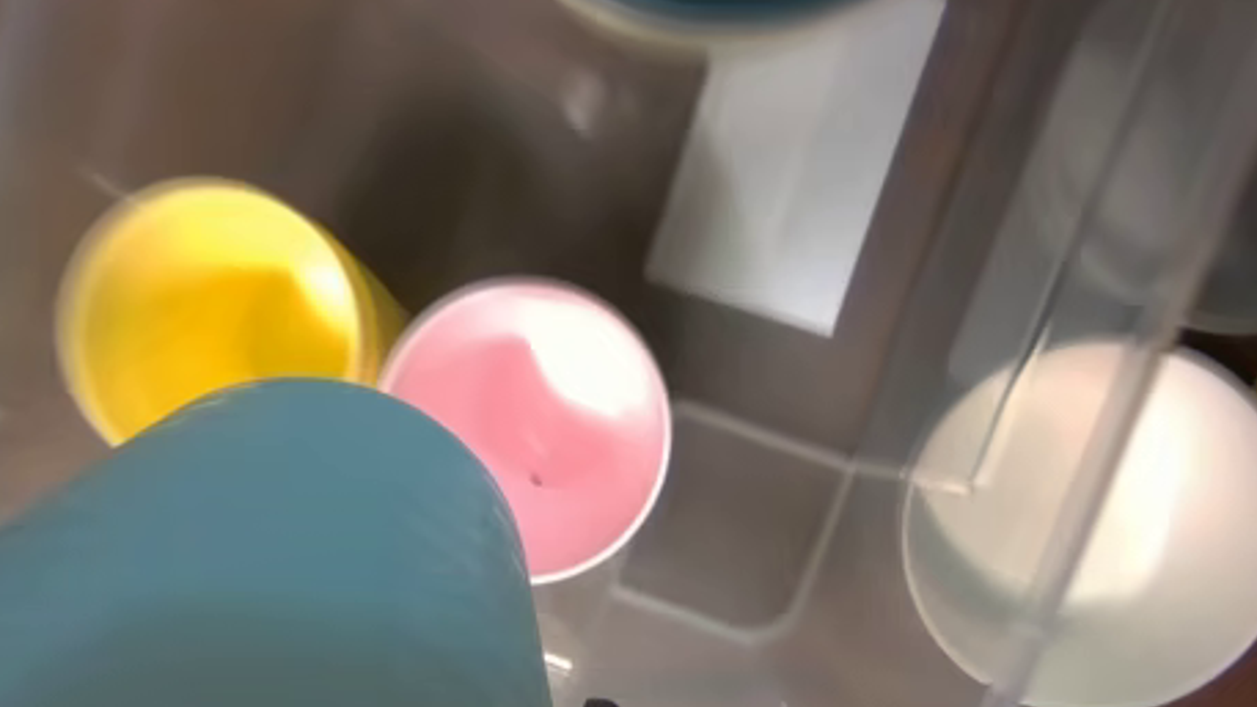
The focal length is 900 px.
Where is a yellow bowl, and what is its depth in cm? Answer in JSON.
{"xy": [218, 298], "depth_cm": 27.7}
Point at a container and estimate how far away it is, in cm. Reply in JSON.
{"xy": [383, 86], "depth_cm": 33.2}
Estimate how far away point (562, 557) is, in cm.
24.0
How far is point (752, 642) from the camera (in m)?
0.340
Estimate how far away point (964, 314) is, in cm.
32.0
